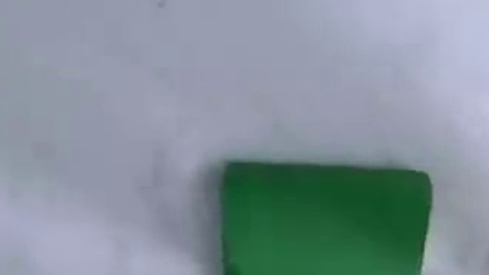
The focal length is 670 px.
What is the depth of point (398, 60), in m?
0.11
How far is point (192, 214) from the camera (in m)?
0.13
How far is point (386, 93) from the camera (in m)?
0.12
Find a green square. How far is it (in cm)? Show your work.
Position in the image: (325, 251)
Endpoints: (222, 249), (422, 261)
Size in pixels = √((422 - 222)² + (261 - 249)²) = 200 px
Physical size ≈ 3.6 cm
Depth = focal length × physical size / size in pixels = 670 × 3.6 / 200 = 12.1 cm
